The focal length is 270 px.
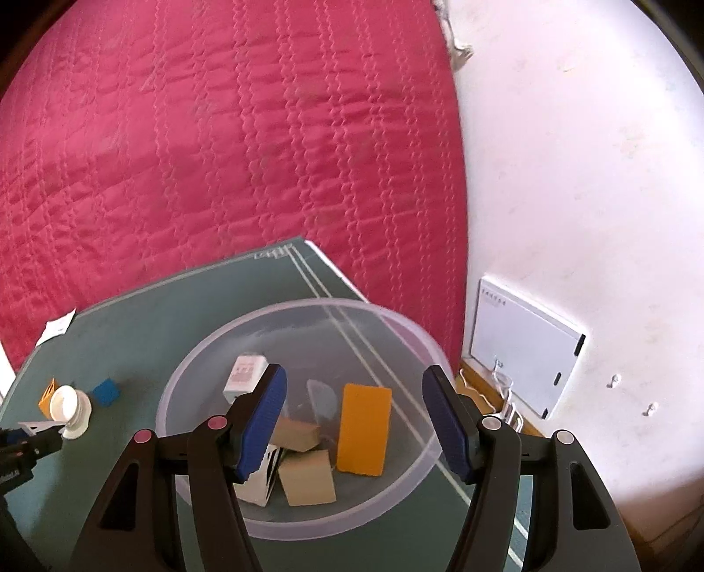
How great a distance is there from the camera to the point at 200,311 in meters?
0.358

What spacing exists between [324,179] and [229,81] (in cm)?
33.6

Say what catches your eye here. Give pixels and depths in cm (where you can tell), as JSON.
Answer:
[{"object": "orange block", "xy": [363, 429], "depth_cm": 15.2}, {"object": "white charger", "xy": [244, 374], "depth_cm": 20.8}, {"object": "clear plastic bowl", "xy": [304, 524]}]

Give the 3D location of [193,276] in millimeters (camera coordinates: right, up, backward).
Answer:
(-327, 45, -489)

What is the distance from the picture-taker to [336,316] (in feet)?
0.913

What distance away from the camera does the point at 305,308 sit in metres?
0.278

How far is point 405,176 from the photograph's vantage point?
0.636 m

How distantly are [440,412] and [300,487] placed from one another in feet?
0.337

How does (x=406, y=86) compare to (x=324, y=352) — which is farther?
(x=406, y=86)

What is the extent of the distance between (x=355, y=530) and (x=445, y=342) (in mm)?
885

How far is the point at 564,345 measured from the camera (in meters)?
0.535

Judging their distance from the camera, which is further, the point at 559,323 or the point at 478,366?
the point at 478,366

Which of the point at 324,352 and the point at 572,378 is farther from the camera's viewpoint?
the point at 572,378

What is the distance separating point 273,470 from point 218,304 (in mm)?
295

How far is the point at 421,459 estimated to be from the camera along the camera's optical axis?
0.396ft

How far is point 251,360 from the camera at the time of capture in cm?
22.2

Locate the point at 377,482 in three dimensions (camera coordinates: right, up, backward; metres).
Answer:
(0.016, -0.116, -0.142)

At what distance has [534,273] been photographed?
0.613m
